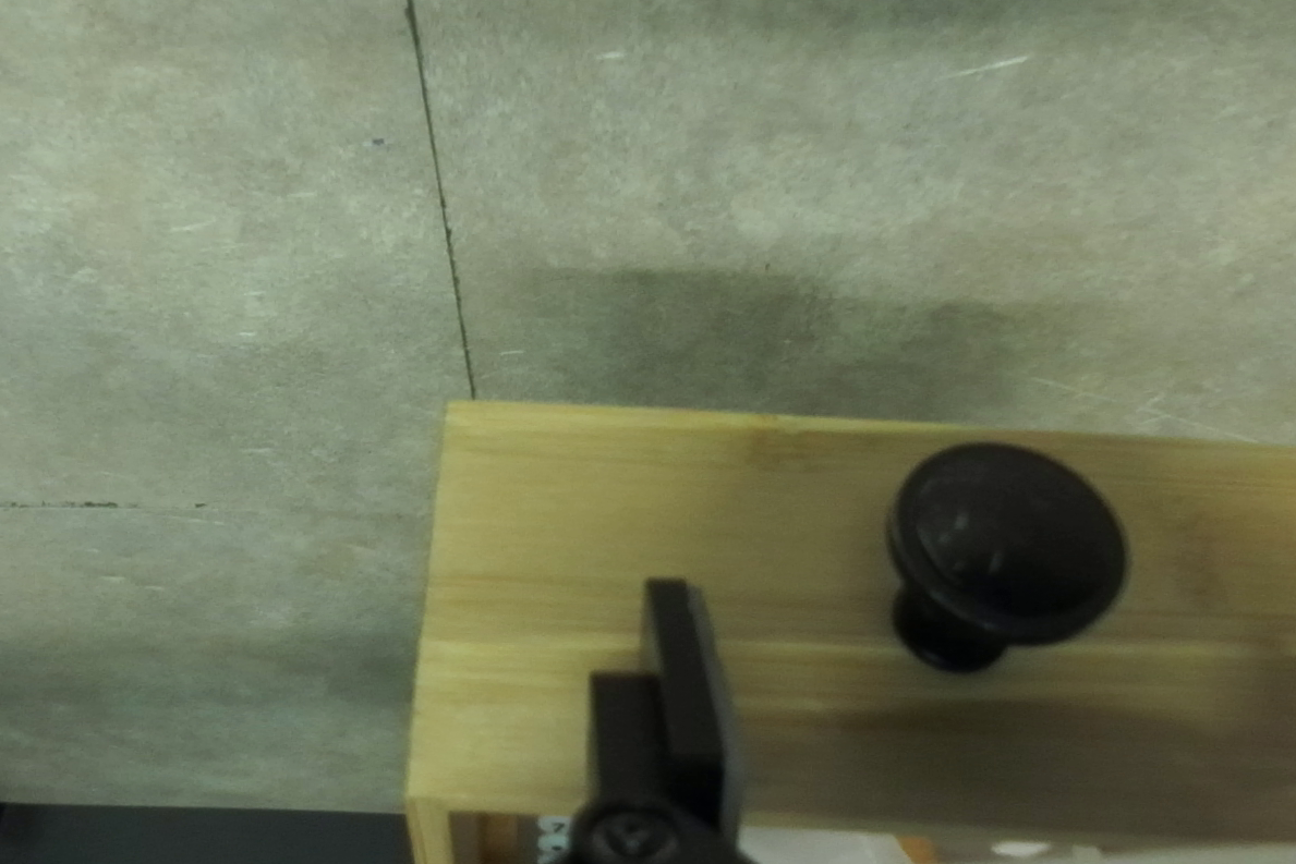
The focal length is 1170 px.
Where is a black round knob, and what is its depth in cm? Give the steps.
Pixel: (1007, 550)
Edges: (960, 446), (1031, 644)
Size in pixels = √((1031 - 960)² + (644 - 446)²) = 210 px
Physical size ≈ 3.0 cm
Depth = focal length × physical size / size in pixels = 1170 × 3.0 / 210 = 16.7 cm
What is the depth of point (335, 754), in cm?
56.8
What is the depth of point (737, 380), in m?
0.310
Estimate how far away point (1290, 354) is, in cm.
29.1
